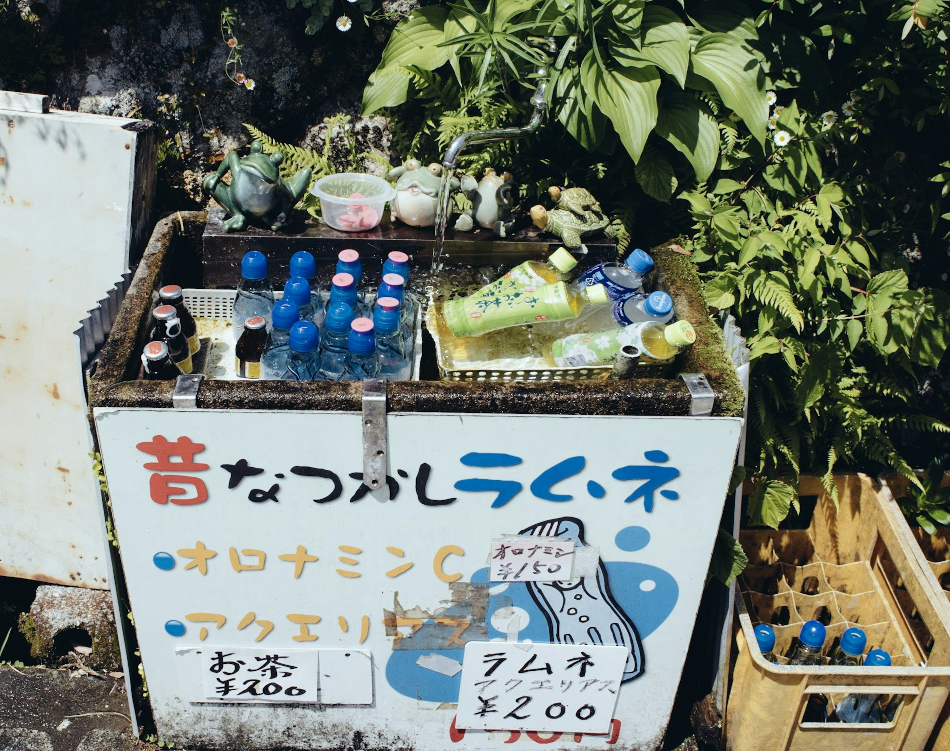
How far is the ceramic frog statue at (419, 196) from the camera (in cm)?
276.4
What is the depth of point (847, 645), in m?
2.709
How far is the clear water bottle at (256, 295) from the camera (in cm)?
261.7
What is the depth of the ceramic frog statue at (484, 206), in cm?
279.3
